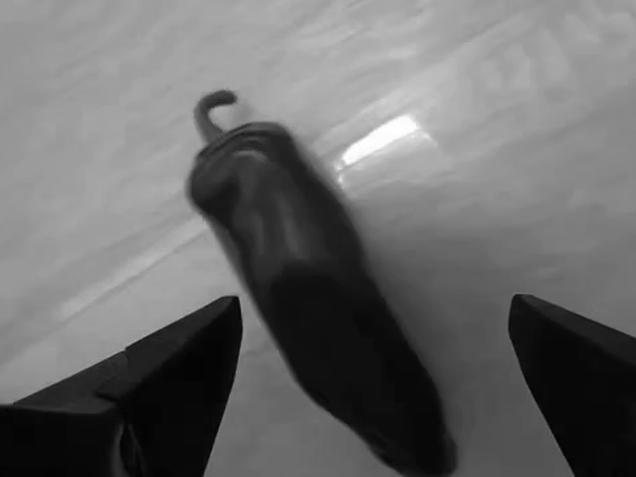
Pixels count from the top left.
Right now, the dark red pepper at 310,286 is 2 centimetres from the gripper tips.
